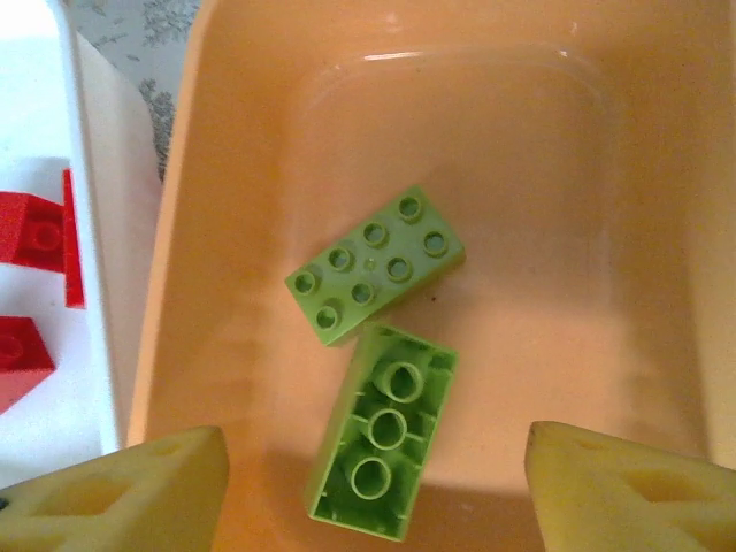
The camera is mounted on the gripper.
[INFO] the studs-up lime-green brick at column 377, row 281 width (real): 1.2 inches.
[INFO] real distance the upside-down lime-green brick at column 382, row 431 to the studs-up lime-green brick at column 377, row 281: 2.1 inches.
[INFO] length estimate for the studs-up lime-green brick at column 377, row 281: 2.5 inches.
